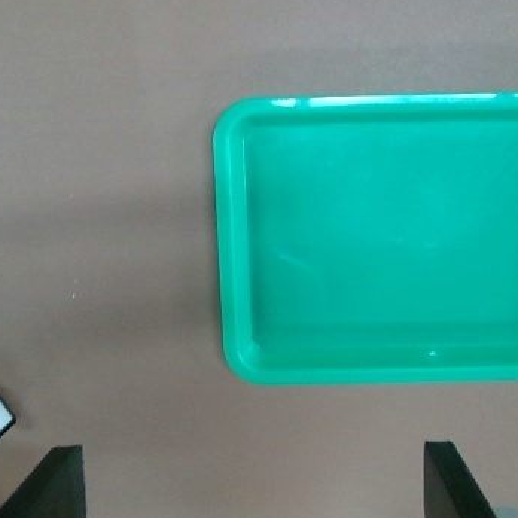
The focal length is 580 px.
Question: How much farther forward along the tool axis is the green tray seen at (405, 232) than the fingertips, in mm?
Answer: ~376mm

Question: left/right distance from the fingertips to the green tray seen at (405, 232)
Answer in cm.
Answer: right by 11.9cm

